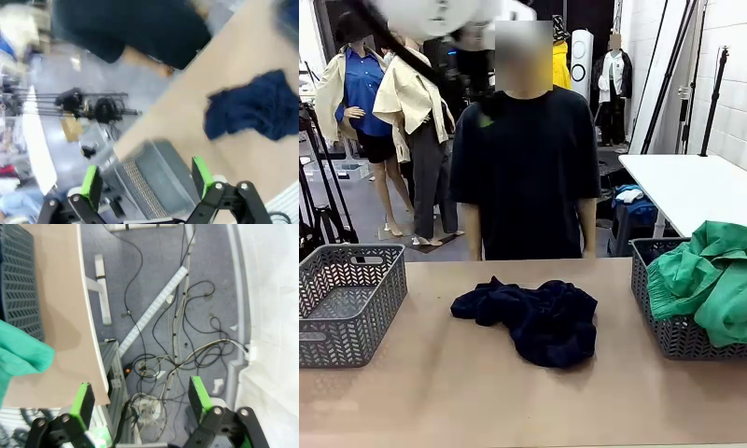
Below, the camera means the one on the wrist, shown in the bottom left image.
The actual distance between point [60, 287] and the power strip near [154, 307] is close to 0.94 meters.
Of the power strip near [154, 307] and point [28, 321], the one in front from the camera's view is point [28, 321].
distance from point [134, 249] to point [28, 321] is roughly 1.05 meters
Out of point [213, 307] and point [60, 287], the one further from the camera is point [213, 307].
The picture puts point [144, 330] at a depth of 1.25 meters.
